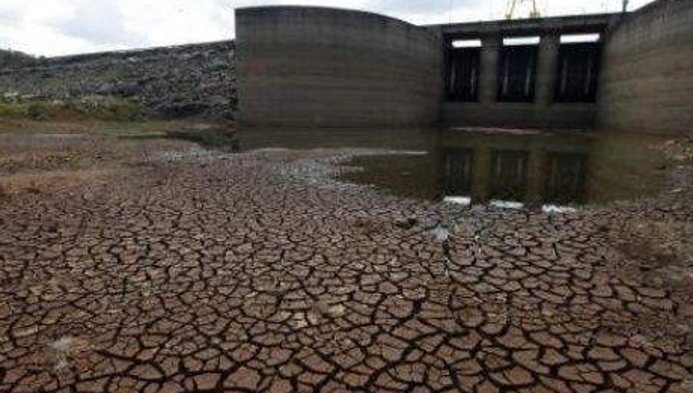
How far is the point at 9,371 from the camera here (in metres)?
2.65

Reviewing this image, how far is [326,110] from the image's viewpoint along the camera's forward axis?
2831cm

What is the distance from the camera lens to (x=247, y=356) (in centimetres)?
280

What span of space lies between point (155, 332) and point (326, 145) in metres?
14.7

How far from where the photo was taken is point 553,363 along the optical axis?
2691 mm

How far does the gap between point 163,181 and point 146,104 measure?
2779cm

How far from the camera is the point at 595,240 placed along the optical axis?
5.06 meters

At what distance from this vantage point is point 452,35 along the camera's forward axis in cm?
3498

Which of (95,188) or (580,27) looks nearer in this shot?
(95,188)

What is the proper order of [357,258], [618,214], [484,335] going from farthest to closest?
[618,214] > [357,258] > [484,335]

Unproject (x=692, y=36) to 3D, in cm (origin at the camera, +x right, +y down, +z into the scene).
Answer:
(1738, -800, 2102)

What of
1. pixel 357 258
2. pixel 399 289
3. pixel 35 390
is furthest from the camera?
pixel 357 258

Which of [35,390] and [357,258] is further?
[357,258]

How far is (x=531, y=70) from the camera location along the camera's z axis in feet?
116

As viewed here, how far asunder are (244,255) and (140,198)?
3572 millimetres

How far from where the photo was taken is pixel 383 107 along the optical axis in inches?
1196

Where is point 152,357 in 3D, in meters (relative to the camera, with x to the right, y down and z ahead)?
(-1.30, 1.09, 2.78)

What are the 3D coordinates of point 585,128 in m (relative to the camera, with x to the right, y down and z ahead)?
(17.72, -5.00, 30.84)

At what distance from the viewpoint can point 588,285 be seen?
380cm

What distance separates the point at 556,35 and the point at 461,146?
67.7 feet

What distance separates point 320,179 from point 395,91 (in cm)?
2328

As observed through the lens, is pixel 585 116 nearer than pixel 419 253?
No

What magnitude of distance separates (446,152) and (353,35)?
1660 centimetres
